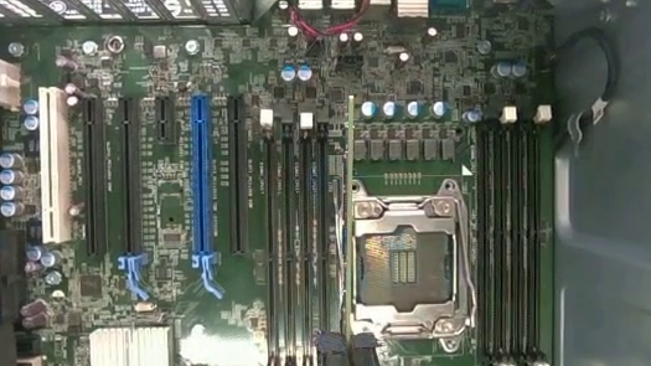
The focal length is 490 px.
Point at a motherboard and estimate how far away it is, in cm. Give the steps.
Pixel: (230, 195)
Edges: (27, 238), (553, 200)
Apparent size = sqrt((553 - 27)^2 + (238 - 200)^2) = 527 px
Actual size ≈ 30.8 cm
Depth = focal length * actual size / apparent size = 490 * 30.8 / 527 = 28.6 cm
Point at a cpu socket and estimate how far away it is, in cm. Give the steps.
Pixel: (411, 292)
Edges: (412, 196), (412, 338)
Apparent size = 338 - 196 = 142 px
Actual size ≈ 8.3 cm
Depth = focal length * actual size / apparent size = 490 * 8.3 / 142 = 28.6 cm
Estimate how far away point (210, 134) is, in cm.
28.2
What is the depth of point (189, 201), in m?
0.284
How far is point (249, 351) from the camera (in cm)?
28.7
